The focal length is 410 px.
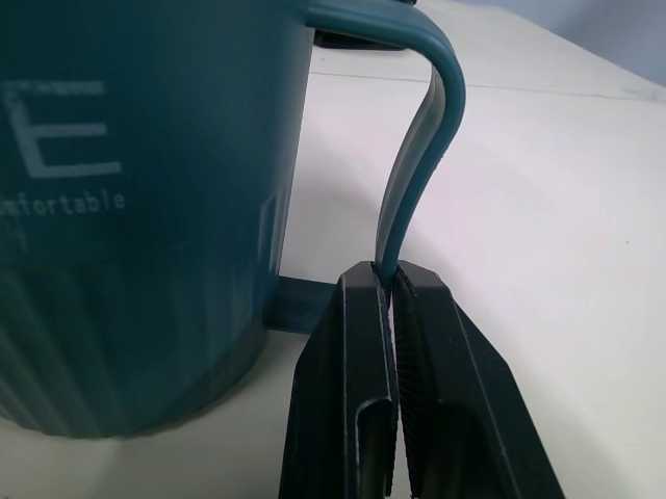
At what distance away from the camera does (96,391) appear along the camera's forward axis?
0.083 meters

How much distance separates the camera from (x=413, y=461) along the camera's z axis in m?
0.067

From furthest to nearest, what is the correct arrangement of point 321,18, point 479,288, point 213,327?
1. point 479,288
2. point 213,327
3. point 321,18

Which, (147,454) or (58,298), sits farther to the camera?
(147,454)

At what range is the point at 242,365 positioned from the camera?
0.338 feet

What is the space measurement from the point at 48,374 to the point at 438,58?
0.089m

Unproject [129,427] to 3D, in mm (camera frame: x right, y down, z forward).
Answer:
(-44, 40, 91)

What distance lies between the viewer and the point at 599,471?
0.339ft

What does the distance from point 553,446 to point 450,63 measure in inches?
3.93

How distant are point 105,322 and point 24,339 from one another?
0.013 metres

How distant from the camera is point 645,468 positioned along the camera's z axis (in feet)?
0.346

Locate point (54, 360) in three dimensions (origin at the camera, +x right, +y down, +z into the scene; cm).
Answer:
(-4.9, 2.0, 7.3)

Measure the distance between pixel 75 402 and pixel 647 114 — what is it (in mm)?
443

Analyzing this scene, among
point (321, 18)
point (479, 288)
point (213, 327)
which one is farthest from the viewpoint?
point (479, 288)

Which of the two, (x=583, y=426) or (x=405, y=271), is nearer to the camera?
(x=405, y=271)

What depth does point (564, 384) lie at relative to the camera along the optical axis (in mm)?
122

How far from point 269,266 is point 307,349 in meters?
0.030

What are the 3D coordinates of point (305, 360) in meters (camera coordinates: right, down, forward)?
(-0.004, 0.018, 0.067)

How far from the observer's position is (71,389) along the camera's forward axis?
0.080 m

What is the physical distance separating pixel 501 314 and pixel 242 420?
0.092 metres

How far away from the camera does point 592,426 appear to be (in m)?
0.112

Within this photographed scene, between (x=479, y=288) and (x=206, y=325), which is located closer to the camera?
(x=206, y=325)

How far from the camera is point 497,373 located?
63 millimetres
